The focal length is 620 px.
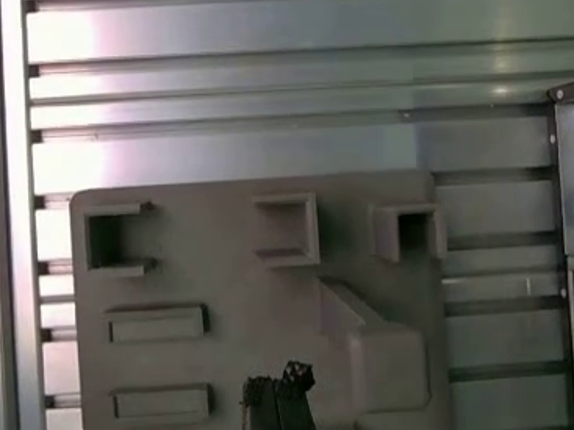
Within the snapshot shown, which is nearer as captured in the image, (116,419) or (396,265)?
(116,419)

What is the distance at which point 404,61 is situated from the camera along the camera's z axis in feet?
1.243

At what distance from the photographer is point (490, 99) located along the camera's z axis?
0.386 metres

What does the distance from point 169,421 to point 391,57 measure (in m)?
0.251

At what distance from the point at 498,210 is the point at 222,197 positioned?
168 millimetres

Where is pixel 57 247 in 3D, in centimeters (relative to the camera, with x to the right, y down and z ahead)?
(-13.7, 2.0, 36.3)

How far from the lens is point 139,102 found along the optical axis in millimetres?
364

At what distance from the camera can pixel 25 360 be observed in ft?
1.199

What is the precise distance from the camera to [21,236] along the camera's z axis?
0.361m

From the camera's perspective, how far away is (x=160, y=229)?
363 mm

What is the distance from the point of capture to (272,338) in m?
0.373

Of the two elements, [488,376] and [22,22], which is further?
[488,376]

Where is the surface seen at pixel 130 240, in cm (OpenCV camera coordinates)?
(-9.2, 1.5, 36.2)

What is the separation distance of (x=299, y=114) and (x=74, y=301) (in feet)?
0.570

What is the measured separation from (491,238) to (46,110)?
0.283m

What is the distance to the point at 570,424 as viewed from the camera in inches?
15.83

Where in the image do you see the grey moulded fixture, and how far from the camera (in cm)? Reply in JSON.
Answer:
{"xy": [254, 311], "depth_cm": 37.1}
